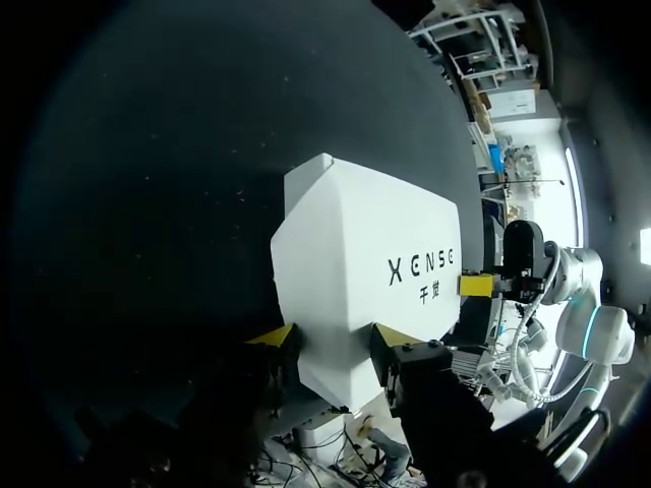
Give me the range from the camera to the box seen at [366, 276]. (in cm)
11.2 centimeters
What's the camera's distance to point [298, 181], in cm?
11.1 centimeters
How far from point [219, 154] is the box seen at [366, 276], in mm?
104 millimeters
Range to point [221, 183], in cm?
9.7 centimeters
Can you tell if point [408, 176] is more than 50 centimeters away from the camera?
Nope
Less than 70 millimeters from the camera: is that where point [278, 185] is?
Nope
